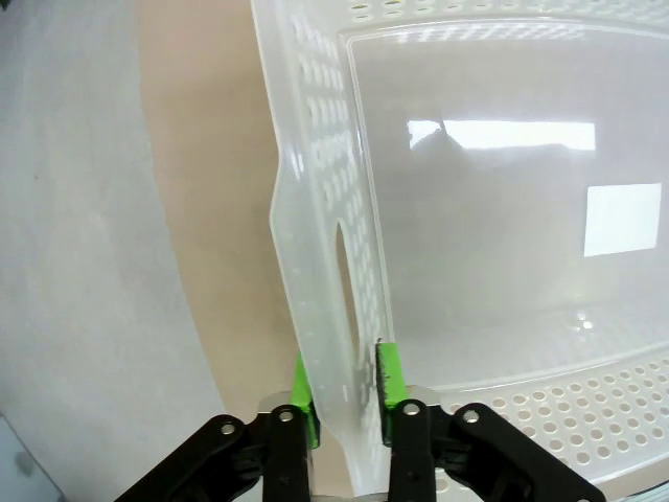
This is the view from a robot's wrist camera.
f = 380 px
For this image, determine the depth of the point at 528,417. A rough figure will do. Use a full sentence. The point at 528,417 appears at a camera distance of 17 cm.
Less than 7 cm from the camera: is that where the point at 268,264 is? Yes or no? no
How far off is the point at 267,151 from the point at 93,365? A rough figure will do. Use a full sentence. The segment joining the point at 93,365 and the point at 267,151 has a length of 174 cm.
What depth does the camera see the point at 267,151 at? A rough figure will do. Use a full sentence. Seen from the camera, the point at 267,151 lies at a depth of 16 cm.
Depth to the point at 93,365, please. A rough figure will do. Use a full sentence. The estimated depth of the point at 93,365 from the camera is 143 cm.
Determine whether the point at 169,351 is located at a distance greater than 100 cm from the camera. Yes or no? yes
